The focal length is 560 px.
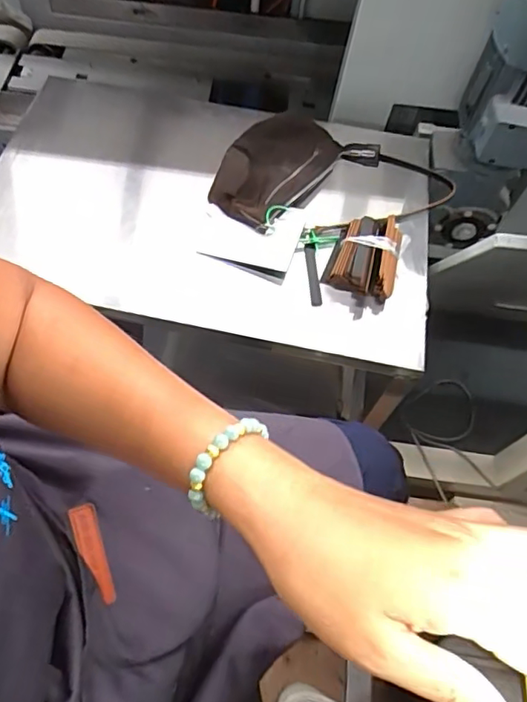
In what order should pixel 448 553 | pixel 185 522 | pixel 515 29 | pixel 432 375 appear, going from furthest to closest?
pixel 432 375 → pixel 515 29 → pixel 185 522 → pixel 448 553

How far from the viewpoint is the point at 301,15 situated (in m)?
1.338

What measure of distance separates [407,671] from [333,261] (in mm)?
654

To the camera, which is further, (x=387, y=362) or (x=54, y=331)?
(x=387, y=362)

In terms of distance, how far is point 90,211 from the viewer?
0.894 m

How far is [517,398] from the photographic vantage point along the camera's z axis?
130.5cm

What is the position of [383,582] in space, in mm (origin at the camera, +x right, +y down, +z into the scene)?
(47, 92, 235)

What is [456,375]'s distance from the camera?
1.324m

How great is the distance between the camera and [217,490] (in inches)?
10.42

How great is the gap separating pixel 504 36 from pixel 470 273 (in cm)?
35.4

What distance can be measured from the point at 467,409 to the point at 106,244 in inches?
34.60

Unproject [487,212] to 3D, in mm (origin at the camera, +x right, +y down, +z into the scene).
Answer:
(387, -245, 998)

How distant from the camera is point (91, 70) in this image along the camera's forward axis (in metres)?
1.335

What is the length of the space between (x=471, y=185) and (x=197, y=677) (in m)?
0.832

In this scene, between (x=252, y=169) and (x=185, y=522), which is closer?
(x=185, y=522)

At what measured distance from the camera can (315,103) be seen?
131.8cm

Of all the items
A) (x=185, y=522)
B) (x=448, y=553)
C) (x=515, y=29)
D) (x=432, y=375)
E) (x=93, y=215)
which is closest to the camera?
(x=448, y=553)

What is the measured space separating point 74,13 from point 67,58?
13.4 cm

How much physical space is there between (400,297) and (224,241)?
269 mm

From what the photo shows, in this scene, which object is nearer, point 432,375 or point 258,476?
point 258,476

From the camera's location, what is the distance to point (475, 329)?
4.475 feet

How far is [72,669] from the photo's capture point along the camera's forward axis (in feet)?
1.102

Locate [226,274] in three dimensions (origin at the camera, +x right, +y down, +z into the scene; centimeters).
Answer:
(-5.6, -11.5, 81.9)
